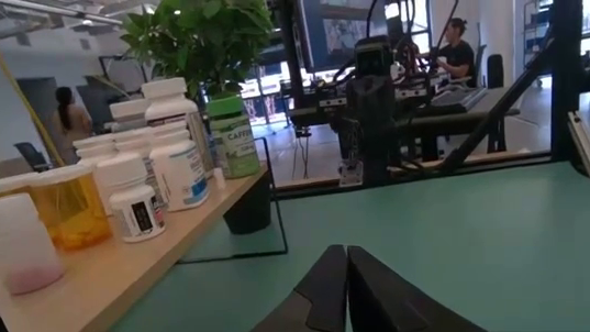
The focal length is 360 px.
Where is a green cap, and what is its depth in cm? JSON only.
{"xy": [224, 106], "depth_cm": 41.7}
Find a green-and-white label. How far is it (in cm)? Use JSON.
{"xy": [236, 150], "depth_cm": 42.8}
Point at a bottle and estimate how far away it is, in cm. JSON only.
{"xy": [121, 170], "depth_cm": 27.1}
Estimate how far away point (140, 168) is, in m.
0.280
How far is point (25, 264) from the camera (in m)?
0.227
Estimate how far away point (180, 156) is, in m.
0.336
